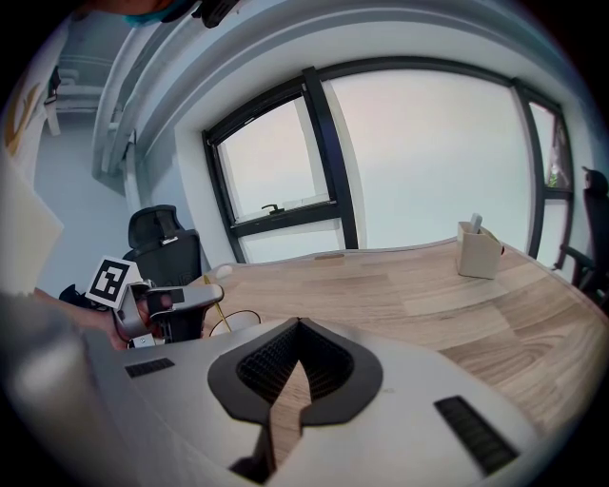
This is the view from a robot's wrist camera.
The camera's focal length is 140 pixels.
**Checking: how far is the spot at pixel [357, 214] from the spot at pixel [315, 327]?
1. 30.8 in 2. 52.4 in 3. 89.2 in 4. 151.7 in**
1

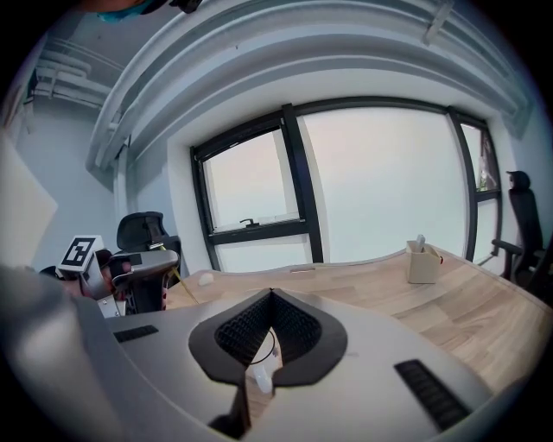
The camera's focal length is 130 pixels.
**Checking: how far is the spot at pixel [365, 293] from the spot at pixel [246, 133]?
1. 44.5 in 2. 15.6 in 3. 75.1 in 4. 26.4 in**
1

